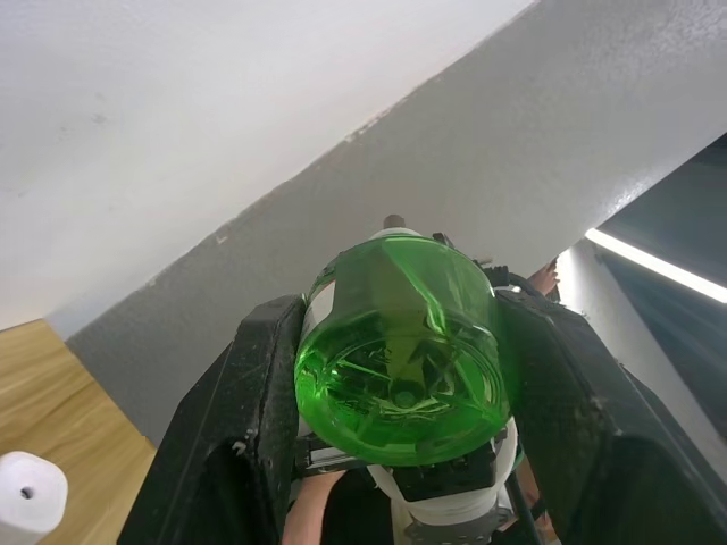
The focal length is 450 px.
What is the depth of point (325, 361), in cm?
8.2
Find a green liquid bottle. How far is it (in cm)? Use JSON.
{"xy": [400, 386], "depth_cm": 8.3}
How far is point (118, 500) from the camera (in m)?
0.42
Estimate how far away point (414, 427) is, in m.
0.09
